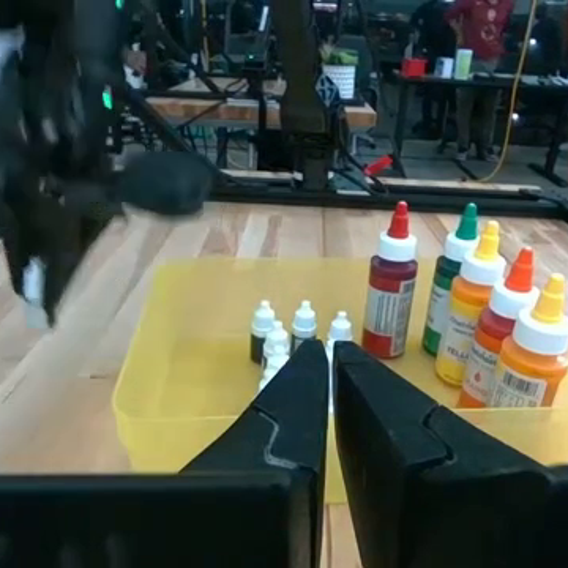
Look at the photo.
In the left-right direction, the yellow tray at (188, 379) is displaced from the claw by 3.2 inches left.
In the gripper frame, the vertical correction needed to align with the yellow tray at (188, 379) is 5.5 inches down.
